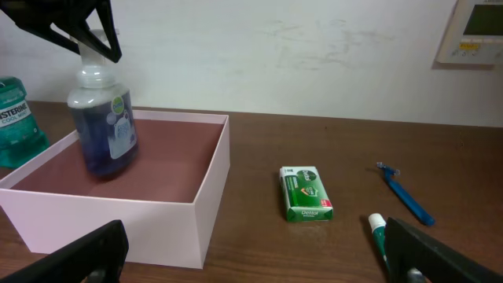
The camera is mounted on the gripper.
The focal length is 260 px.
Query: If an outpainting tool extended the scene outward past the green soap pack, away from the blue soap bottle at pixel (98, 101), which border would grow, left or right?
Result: right
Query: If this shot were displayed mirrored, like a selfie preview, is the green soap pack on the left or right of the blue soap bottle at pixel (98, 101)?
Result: left
